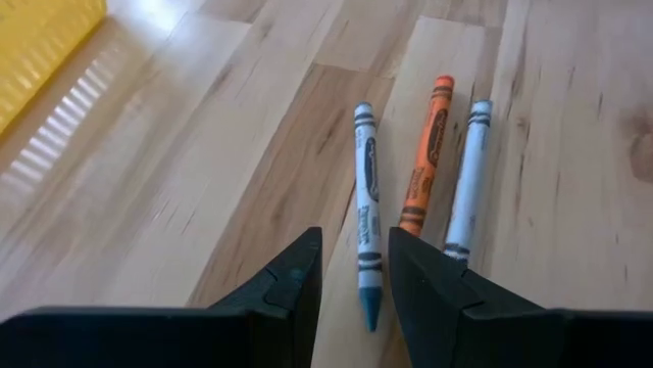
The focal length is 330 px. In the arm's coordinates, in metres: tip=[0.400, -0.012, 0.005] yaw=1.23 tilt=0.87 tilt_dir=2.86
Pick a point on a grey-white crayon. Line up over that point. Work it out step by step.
Grey-white crayon: at (370, 279)
Going straight down, the gripper lands at: (358, 254)
Gap right in the picture ≈ 0.004 m
Gap up in the picture ≈ -0.009 m
Picture right, in the arm's axes = (cos(yaw), sin(yaw)) = (cos(1.23), sin(1.23)) = (0.334, 0.942)
Picture up, in the arm's axes = (-sin(yaw), cos(yaw)) = (-0.942, 0.334)
Move = gap right * picture right + gap up * picture up = 0.004 * (0.334, 0.942) + (-0.009) * (-0.942, 0.334) = (0.010, 0.001) m
New position = tip + move = (0.400, -0.012) + (0.010, 0.001) = (0.410, -0.011) m
Distance to move = sqrt(0.010^2 + 0.001^2) = 0.010 m
Lined up before the move (within 0.02 m)? 0.010 < 0.02, so yes
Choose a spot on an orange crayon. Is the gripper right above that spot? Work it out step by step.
Orange crayon: at (415, 204)
Going straight down, the gripper lands at: (358, 254)
Gap right in the picture ≈ 0.022 m
Gap up in the picture ≈ 0.018 m
Picture right, in the arm's axes = (cos(yaw), sin(yaw)) = (cos(1.23), sin(1.23)) = (0.334, 0.942)
Picture up, in the arm's axes = (-sin(yaw), cos(yaw)) = (-0.942, 0.334)
Move = gap right * picture right + gap up * picture up = 0.022 * (0.334, 0.942) + 0.018 * (-0.942, 0.334) = (-0.010, 0.027) m
New position = tip + move = (0.400, -0.012) + (-0.010, 0.027) = (0.390, 0.015) m
Distance to move = sqrt((-0.010)^2 + 0.027^2) = 0.029 m
Lined up (within 0.02 m)? 0.029 >= 0.02, so no
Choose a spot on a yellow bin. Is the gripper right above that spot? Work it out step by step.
Yellow bin: at (46, 26)
Going straight down, the gripper lands at: (358, 254)
Gap right in the picture ≈ -0.150 m
Gap up in the picture ≈ 0.113 m
Picture right, in the arm's axes = (cos(yaw), sin(yaw)) = (cos(1.23), sin(1.23)) = (0.334, 0.942)
Picture up, in the arm's axes = (-sin(yaw), cos(yaw)) = (-0.942, 0.334)
Move = gap right * picture right + gap up * picture up = -0.150 * (0.334, 0.942) + 0.113 * (-0.942, 0.334) = (-0.157, -0.104) m
New position = tip + move = (0.400, -0.012) + (-0.157, -0.104) = (0.243, -0.116) m
Distance to move = sqrt((-0.157)^2 + (-0.104)^2) = 0.188 m
Lined up (within 0.02 m)? 0.188 >= 0.02, so no
